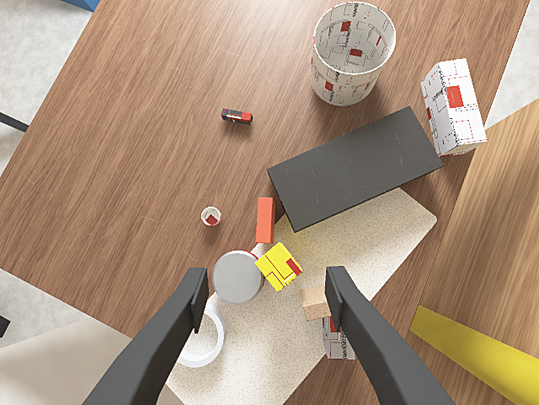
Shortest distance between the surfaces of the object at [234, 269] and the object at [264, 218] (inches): 0.9
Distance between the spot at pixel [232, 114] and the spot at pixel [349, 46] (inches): 10.0
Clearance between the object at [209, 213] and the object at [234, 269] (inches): 2.1
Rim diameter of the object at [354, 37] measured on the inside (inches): 4.7
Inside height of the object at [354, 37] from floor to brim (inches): 3.7
